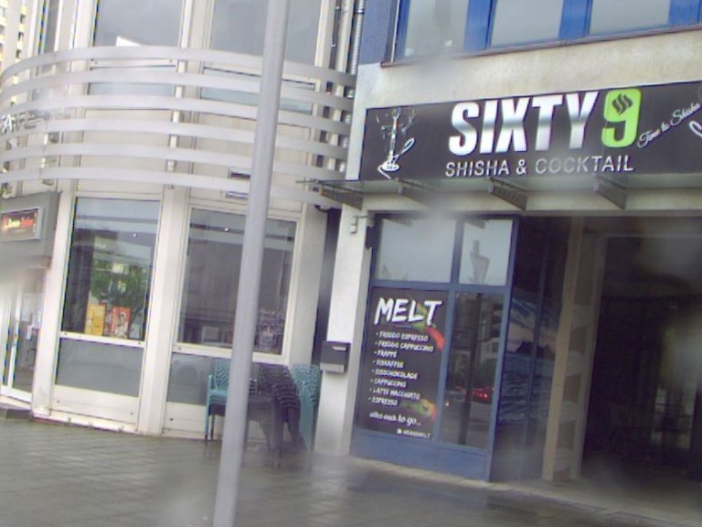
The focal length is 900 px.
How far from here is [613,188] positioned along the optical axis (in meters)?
10.3

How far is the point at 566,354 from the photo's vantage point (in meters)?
12.3

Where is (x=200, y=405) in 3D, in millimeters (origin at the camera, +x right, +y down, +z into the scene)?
(-2075, 1883, 12241)

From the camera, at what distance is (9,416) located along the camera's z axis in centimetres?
1221

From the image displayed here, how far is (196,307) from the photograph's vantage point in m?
12.3

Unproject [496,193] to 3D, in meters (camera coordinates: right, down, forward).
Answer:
(1.51, -0.69, 10.05)

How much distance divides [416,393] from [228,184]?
3.60 meters

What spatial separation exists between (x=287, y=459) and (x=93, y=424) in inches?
123

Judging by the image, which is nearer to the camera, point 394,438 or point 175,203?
point 394,438

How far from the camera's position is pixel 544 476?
1210 cm

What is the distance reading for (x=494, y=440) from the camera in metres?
10.8

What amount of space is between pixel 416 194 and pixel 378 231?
4.23 ft

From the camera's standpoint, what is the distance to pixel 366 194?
11893 millimetres

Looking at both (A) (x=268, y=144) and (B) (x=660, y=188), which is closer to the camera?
(A) (x=268, y=144)

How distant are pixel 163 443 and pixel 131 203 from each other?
3293 mm

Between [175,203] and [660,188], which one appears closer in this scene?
[660,188]

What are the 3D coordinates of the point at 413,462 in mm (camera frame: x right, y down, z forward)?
(766, 2374, 11265)

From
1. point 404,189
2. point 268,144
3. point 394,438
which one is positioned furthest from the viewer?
point 394,438

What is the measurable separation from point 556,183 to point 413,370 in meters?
2.69

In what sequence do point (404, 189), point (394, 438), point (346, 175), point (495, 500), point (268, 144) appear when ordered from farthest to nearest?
point (346, 175), point (394, 438), point (404, 189), point (495, 500), point (268, 144)

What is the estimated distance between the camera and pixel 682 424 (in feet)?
57.6

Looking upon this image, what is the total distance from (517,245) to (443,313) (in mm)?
1172

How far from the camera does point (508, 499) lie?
9.68m
